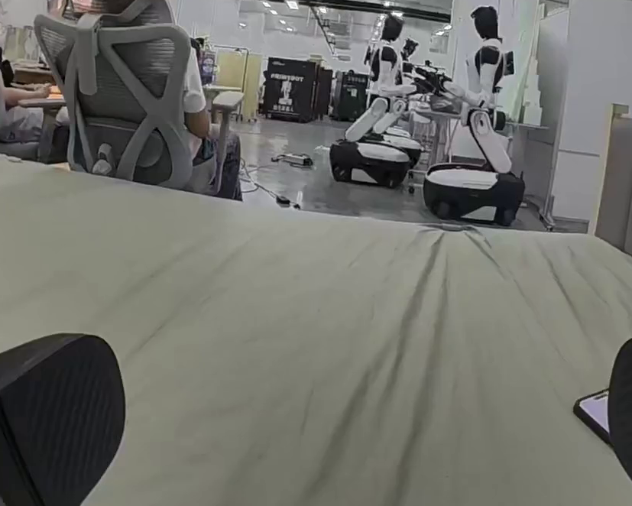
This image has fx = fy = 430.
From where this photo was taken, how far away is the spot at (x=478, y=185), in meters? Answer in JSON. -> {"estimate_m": 2.712}
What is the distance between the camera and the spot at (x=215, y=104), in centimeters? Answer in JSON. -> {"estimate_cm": 134.2}
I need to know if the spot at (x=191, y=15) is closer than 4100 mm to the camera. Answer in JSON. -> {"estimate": false}
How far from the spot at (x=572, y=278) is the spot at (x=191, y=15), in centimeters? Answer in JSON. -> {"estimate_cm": 755.3}
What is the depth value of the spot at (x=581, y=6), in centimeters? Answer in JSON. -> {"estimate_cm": 223.7}
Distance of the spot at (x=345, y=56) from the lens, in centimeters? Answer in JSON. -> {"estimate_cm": 705.7}
